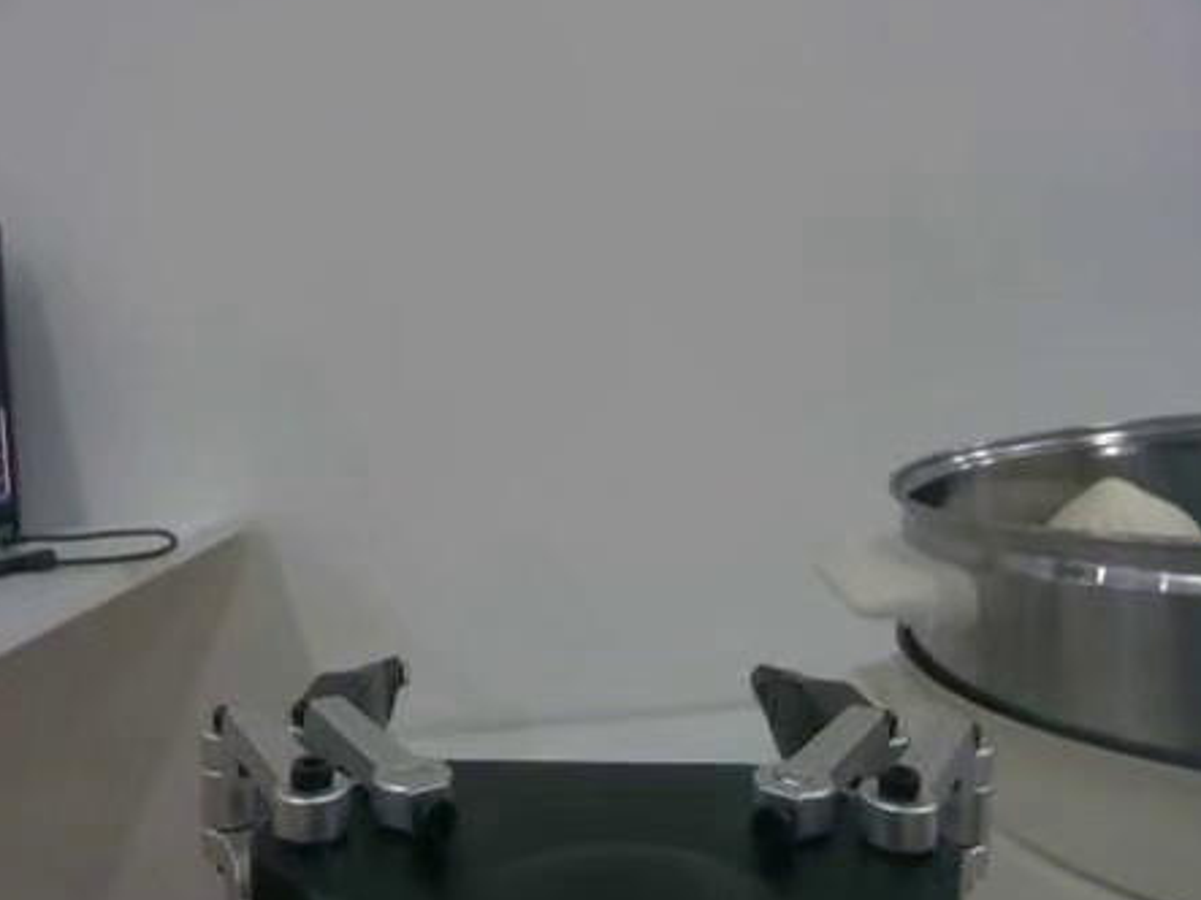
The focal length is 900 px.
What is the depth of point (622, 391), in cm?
69.7
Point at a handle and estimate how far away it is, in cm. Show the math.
Position in the image: (896, 584)
Edges: (828, 580), (974, 580)
Size in pixels = 974 − 828 = 146 px
Actual size ≈ 5.7 cm
Depth = focal length × actual size ÷ size in pixels = 900 × 5.7 ÷ 146 = 35.1 cm
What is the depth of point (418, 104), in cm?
69.2
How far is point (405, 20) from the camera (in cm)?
68.7
